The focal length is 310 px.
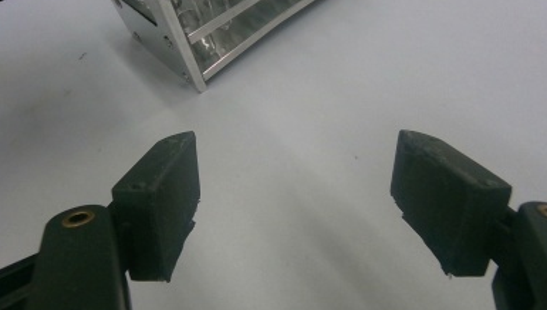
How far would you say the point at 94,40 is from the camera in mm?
262

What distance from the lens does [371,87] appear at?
20.1cm

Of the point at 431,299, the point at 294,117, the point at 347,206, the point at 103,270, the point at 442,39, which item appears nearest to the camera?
the point at 103,270

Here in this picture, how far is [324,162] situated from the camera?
0.176 metres

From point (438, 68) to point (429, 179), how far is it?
0.492ft

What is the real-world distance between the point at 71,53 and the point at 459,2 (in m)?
0.314

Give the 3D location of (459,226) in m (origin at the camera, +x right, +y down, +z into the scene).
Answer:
(0.045, 0.017, 0.074)

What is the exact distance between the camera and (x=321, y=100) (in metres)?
0.200

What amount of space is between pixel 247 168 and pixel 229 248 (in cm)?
4.6

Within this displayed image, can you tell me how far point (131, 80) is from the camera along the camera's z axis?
9.07 inches

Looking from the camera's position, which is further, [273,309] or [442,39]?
[442,39]

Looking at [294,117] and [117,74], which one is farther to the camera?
[117,74]

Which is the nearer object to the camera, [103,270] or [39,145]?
[103,270]

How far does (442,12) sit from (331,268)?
0.209 meters

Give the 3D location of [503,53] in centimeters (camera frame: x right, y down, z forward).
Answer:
(15.3, -6.8, 20.3)

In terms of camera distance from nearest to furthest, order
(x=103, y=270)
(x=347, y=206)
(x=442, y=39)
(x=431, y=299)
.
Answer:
(x=103, y=270)
(x=431, y=299)
(x=347, y=206)
(x=442, y=39)

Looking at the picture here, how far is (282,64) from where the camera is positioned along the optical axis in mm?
222

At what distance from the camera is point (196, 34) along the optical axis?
0.186 metres

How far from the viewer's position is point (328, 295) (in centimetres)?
13.9

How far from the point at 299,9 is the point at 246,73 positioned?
0.067 m

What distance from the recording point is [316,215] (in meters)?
0.160

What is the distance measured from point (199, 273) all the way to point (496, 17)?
0.263 m

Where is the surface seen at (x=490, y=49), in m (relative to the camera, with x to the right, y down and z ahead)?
(0.147, -0.072, 0.207)
